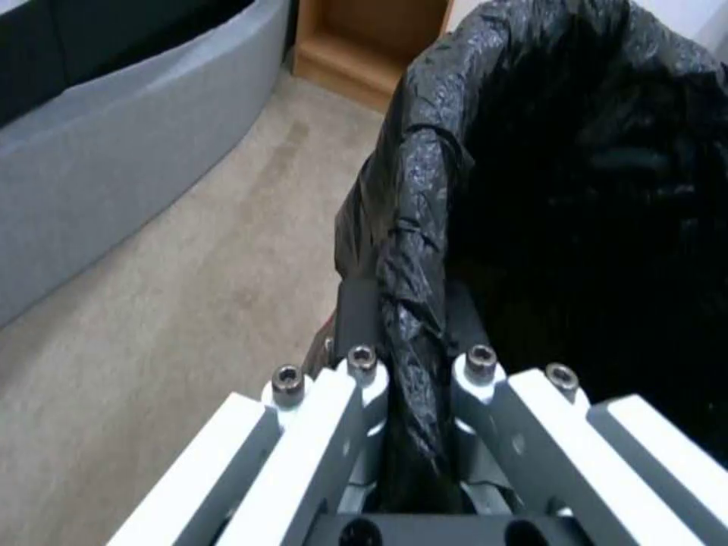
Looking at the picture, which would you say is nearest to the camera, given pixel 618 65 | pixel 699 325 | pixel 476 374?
pixel 476 374

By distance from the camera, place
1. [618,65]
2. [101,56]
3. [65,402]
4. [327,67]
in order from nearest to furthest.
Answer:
1. [618,65]
2. [65,402]
3. [101,56]
4. [327,67]

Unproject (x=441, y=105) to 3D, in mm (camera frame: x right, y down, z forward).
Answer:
(23, -39, 115)

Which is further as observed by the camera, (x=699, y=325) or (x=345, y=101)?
(x=345, y=101)

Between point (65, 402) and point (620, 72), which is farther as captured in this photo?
point (65, 402)

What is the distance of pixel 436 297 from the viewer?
100 mm

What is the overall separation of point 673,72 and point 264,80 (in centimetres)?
88.4

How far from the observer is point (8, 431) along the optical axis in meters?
0.40

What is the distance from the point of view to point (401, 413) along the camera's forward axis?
0.09 m

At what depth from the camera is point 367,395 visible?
9.1 cm

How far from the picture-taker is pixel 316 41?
1.11 metres

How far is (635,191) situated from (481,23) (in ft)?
0.36

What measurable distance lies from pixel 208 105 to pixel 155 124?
126 mm

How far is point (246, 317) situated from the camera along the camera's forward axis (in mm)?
574

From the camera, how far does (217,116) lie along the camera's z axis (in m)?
0.71

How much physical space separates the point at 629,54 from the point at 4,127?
563mm

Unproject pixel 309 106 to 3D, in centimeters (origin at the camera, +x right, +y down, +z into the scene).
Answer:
(-15.7, -34.0, 101.5)

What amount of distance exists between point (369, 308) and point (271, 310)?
0.51 m

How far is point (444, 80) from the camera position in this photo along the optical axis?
0.12 meters

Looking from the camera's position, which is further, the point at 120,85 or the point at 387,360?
the point at 120,85

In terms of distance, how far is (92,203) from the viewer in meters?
0.51

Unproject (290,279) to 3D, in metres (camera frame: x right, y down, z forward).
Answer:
(-0.132, 0.010, 0.642)

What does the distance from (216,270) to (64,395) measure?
0.770 ft
